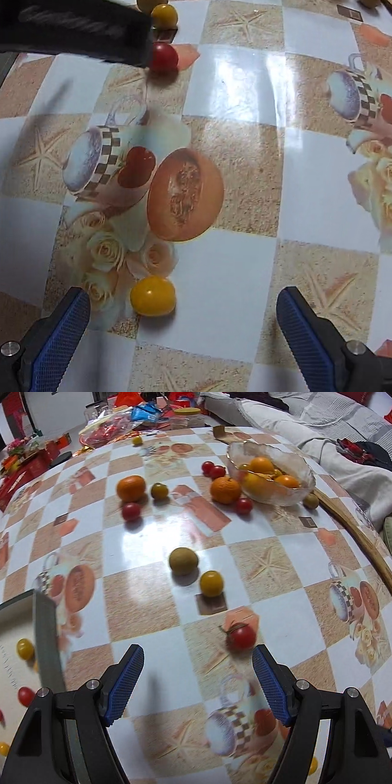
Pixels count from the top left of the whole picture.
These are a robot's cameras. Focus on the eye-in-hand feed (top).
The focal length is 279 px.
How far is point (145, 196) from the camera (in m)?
0.156
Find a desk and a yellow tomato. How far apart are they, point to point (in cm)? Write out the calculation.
Desk: at (324, 190), depth ≈ 14.0 cm
Yellow tomato: at (152, 295), depth ≈ 12.5 cm
Offset in the image plane ≈ 10.7 cm
Depth offset = 14.0 − 12.5 = 1.5 cm
Total distance = √(offset in the image plane² + depth offset²) = √(10.7² + 1.5²) = 10.8 cm
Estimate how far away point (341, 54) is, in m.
0.158
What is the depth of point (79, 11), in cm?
6.1
